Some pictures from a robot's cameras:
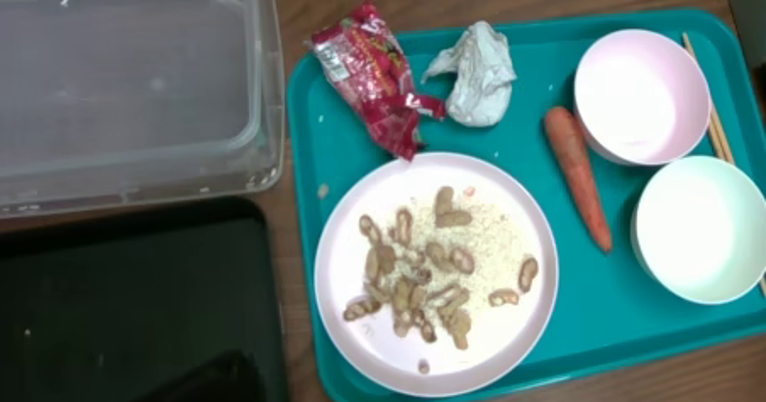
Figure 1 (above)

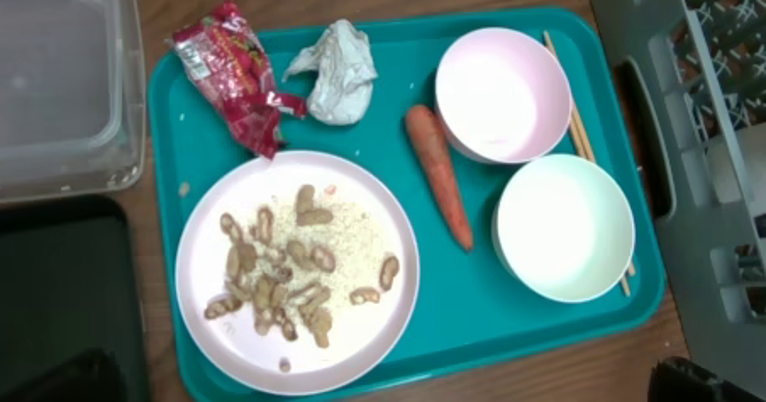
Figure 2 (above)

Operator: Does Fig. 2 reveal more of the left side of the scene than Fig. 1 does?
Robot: no
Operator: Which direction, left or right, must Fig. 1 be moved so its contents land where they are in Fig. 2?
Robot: left
